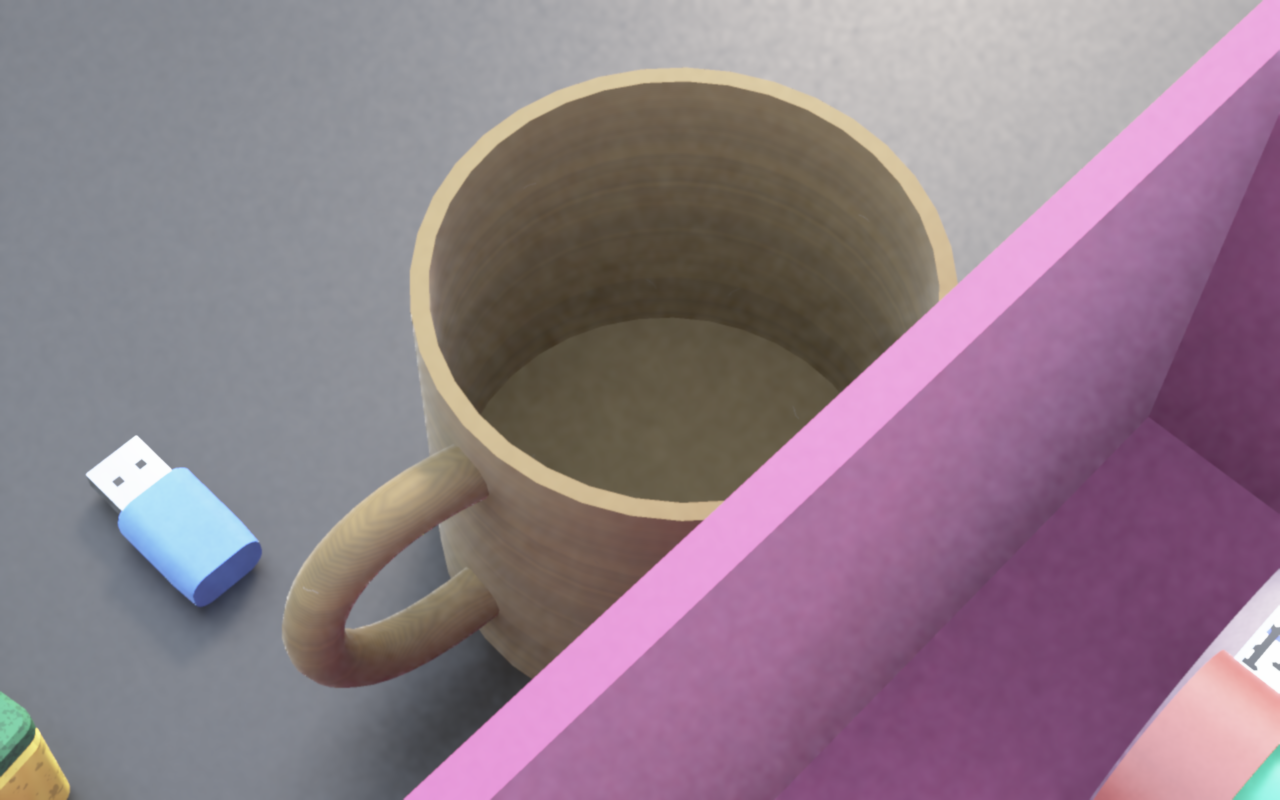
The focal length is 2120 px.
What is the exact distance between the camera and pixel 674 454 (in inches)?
15.85

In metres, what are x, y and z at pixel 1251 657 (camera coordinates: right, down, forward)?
(0.088, 0.037, 0.304)

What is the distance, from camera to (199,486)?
0.391 m

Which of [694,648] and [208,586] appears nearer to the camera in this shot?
[694,648]

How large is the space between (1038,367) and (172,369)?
181mm

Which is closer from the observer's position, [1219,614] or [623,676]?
[623,676]

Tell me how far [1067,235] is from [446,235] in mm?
108

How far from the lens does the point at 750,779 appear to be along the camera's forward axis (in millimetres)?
343

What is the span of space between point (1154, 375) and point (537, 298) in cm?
11.5

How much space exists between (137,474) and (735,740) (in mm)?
137

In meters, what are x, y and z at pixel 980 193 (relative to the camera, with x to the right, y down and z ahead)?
(0.071, -0.043, 0.441)

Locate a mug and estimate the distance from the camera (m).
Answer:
(618, 350), 0.415 m

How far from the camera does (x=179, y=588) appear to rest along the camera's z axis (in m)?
0.385

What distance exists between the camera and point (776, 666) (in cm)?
30.9

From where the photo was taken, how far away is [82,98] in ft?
1.477

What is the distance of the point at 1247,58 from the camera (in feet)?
1.000

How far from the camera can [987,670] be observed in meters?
0.382

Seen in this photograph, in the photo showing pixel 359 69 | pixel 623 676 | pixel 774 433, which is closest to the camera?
pixel 623 676
